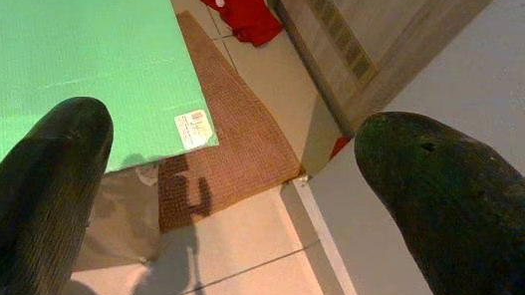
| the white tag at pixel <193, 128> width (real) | 2.4 cm |
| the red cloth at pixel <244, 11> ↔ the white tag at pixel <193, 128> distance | 78.1 cm |
